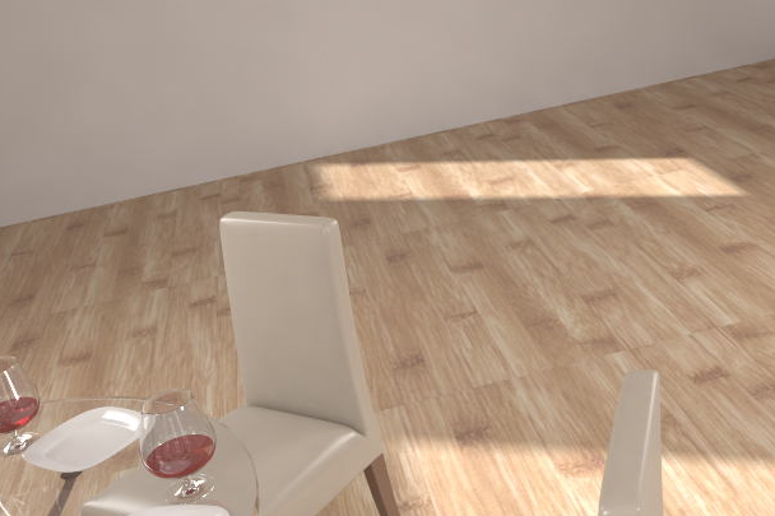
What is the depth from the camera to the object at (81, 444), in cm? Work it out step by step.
Edge pixels: (35, 465), (138, 411)
Actual span parallel to the image plane: about 23.7 cm
Apparent span = sqrt((138 - 35)^2 + (465 - 411)^2) = 116 px
Focal length: about 1130 px
Depth = focal length * actual span / apparent span = 1130 * 23.7 / 116 = 230.9 cm
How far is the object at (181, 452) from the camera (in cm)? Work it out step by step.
Edge pixels: (176, 388), (176, 502)
Actual span parallel to the image plane: about 20.8 cm
Apparent span = 502 - 388 = 114 px
Depth = focal length * actual span / apparent span = 1130 * 20.8 / 114 = 206.2 cm
